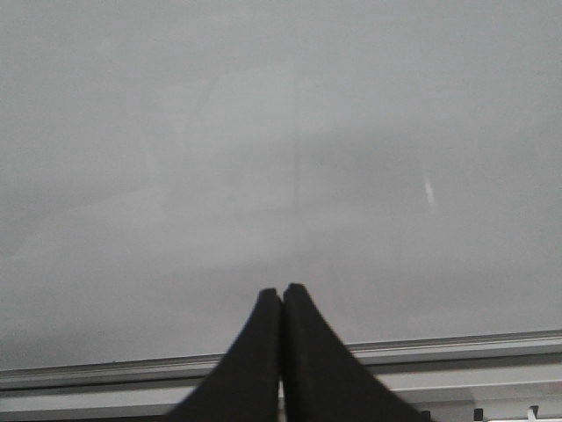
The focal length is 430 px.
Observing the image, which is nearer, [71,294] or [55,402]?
[71,294]

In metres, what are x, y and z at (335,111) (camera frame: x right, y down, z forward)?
(0.027, -0.048, 0.226)

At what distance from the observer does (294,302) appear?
0.10 meters

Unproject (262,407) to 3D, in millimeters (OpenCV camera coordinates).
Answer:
(-3, 30, 64)

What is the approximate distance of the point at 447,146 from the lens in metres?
0.23

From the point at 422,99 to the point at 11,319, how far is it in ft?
1.04

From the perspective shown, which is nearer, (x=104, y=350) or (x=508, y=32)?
(x=508, y=32)

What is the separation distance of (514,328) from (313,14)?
24.0 centimetres

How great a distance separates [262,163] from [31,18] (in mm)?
133

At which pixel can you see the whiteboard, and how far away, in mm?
(281, 132), 236 mm

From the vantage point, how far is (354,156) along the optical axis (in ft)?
0.78

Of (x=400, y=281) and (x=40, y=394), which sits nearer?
(x=400, y=281)

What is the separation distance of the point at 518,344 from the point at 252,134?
0.677 ft

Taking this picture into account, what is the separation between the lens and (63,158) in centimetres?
24.4

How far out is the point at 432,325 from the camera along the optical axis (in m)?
0.30

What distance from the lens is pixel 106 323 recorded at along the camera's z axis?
1.028 ft

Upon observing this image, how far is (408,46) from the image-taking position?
20.8 cm

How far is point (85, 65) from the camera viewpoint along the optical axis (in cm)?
21.9
